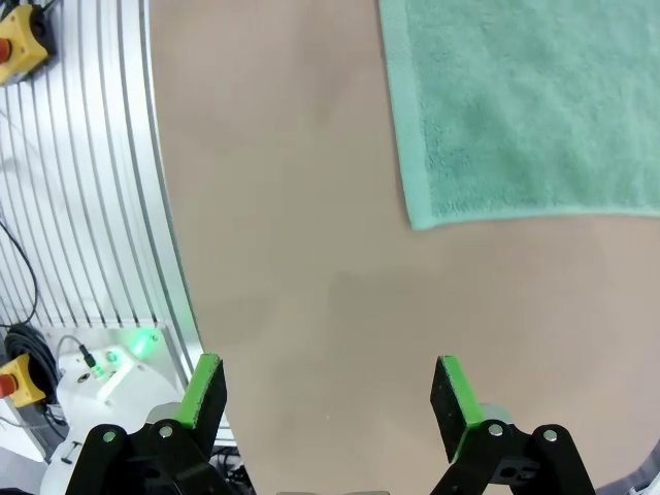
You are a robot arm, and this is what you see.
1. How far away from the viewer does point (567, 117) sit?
21.0 cm
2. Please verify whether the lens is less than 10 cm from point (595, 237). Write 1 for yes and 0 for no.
0
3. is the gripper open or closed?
It's open, with a wide gap between the fingers.
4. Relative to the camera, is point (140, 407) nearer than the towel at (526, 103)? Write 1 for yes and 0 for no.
0
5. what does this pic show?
A wrist-camera style view of a robot workspace, with a gripper over a tan surface and a green cloth near one corner.
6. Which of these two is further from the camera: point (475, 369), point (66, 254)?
point (66, 254)
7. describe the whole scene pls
A green cloth lies at the top right of a plain tan surface, with two black gripper fingers with bright green pads reaching in from the bottom. On the left there's a ribbed silver metal surface with two yellow boxes with red buttons, some black cable and white equipment with a green light. The middle of the tan surface is empty.
